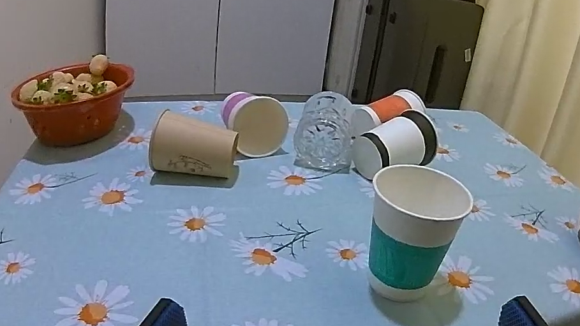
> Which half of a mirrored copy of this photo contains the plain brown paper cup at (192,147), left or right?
Right
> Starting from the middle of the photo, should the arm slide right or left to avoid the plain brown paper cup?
Right
